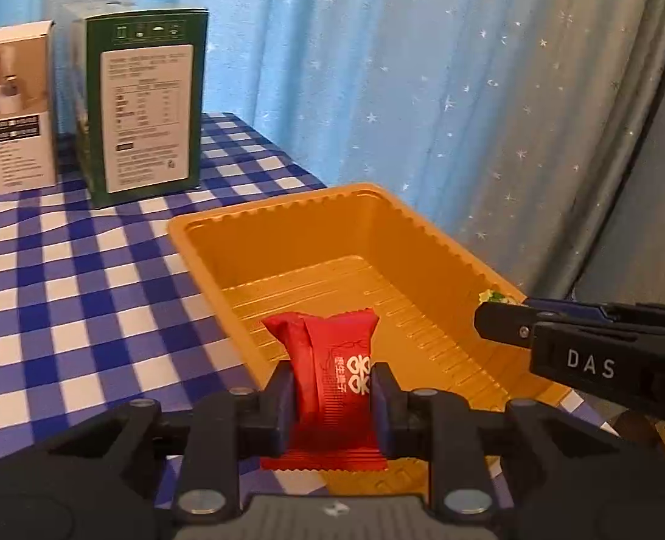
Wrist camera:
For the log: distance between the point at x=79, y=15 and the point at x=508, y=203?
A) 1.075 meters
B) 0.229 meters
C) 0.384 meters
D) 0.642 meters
A)

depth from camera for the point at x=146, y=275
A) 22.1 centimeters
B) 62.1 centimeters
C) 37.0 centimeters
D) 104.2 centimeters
C)

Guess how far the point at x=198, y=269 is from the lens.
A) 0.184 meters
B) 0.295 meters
B)

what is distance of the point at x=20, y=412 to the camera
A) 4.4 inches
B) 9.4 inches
B)

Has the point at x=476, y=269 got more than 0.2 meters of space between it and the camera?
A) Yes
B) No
A)

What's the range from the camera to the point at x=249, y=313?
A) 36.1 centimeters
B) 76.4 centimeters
A)

